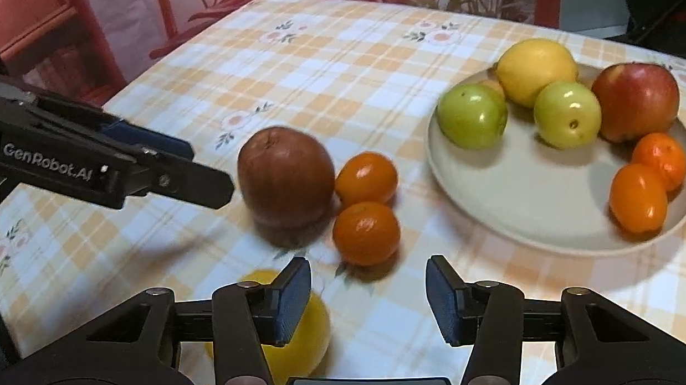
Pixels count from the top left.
measured depth of the yellow lemon at pixel (296, 359): 6 inches
est. distance the orange at pixel (367, 227) to the large red apple at pixel (638, 95): 8 inches
depth at the large red apple at pixel (638, 95): 9 inches
